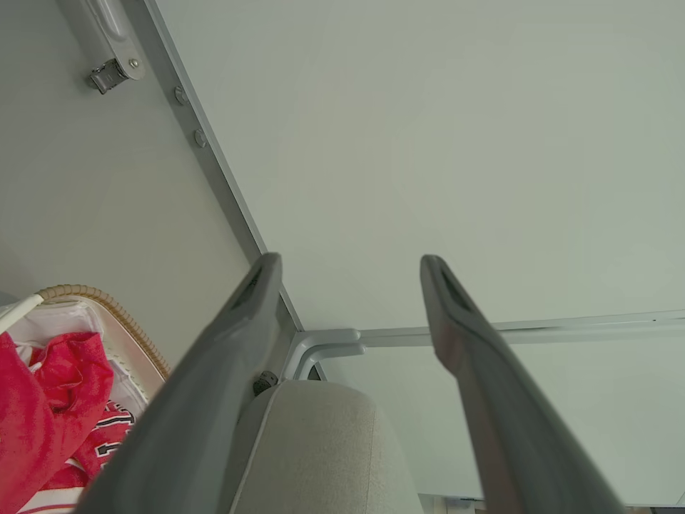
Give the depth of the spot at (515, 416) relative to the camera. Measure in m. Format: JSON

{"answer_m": 0.063}

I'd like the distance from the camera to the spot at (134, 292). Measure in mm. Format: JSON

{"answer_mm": 559}

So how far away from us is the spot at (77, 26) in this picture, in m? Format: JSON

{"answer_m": 0.487}

